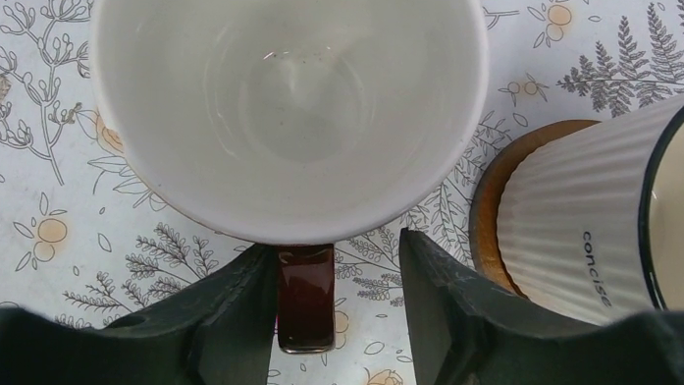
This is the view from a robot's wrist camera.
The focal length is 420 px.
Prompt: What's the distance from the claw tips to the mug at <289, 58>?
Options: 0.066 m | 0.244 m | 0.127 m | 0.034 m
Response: 0.066 m

